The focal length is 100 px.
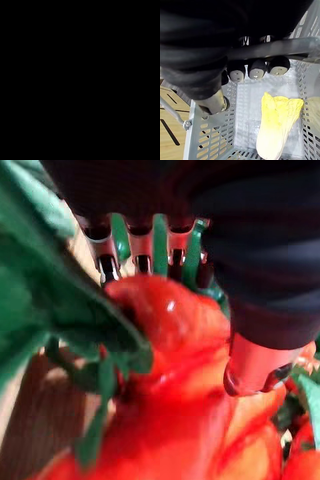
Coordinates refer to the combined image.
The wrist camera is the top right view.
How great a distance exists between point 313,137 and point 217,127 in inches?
8.56

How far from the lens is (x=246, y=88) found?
357mm

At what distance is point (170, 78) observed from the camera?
0.206 ft

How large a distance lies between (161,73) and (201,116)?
169 millimetres

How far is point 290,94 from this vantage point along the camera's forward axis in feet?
1.002

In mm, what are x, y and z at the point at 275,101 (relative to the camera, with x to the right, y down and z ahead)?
(93, 58, 268)

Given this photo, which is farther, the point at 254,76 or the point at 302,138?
the point at 302,138

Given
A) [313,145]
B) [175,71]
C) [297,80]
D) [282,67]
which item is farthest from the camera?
[297,80]

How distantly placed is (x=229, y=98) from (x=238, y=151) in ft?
0.553

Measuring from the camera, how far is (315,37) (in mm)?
70

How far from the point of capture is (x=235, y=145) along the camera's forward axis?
33.0 cm

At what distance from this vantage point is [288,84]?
0.312 metres

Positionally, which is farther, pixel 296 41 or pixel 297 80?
pixel 297 80

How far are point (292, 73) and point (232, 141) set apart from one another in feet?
0.954

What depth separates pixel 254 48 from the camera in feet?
0.252

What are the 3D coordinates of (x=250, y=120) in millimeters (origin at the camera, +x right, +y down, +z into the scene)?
(36, 135, 333)

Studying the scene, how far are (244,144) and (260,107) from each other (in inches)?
5.22

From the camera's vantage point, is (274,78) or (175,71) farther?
(274,78)

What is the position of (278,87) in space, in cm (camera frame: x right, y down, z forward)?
(12.1, 2.3, 32.2)

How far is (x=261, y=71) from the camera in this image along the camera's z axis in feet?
0.275

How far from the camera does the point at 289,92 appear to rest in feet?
1.007

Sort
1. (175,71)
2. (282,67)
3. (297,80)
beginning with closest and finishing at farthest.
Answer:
1. (175,71)
2. (282,67)
3. (297,80)

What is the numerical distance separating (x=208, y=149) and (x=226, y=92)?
151 mm
